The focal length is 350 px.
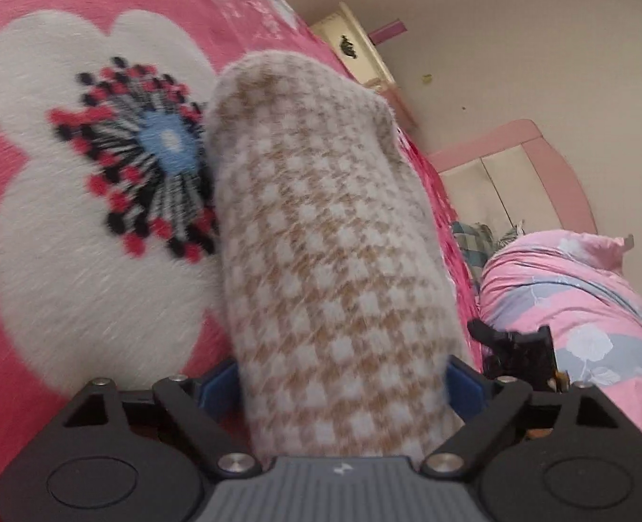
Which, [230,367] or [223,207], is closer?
[230,367]

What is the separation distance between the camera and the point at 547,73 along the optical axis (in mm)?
1230

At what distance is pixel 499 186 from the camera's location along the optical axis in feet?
4.141

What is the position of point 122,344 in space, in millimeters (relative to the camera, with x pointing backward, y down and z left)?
(-107, 28, 70)

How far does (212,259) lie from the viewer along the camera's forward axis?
163mm

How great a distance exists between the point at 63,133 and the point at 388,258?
14.5 cm

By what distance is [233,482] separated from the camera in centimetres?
5.4

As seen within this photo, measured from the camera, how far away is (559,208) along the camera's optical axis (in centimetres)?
116.5

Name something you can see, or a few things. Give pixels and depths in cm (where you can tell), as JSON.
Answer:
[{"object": "pink fleece blanket", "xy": [2, 23]}, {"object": "pink headboard", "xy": [528, 141], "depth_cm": 125.4}, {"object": "large white flower motif", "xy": [77, 199], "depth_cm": 11.0}, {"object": "folded beige-and-white houndstooth garment", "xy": [319, 247], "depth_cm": 13.5}]

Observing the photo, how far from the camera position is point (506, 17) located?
4.282ft

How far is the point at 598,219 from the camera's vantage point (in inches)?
44.72

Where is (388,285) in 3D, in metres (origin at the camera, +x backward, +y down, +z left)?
(-0.134, 0.009, -0.026)

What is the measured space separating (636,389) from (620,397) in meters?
0.042

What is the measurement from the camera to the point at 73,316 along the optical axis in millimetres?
95

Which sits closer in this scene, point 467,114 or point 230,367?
point 230,367

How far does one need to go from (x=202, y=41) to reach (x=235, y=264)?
0.213 m

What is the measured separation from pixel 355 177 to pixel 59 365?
5.50 inches

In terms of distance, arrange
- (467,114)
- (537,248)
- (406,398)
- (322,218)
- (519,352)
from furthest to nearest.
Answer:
(467,114)
(537,248)
(519,352)
(322,218)
(406,398)
